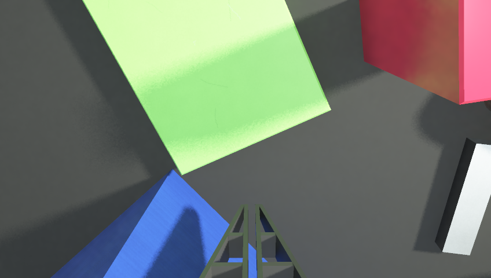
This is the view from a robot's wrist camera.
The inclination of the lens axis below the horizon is 72 degrees.
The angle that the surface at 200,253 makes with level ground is 90 degrees.
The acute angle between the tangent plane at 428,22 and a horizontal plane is 90 degrees.
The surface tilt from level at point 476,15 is 0 degrees.
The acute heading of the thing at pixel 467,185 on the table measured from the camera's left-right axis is 84 degrees.
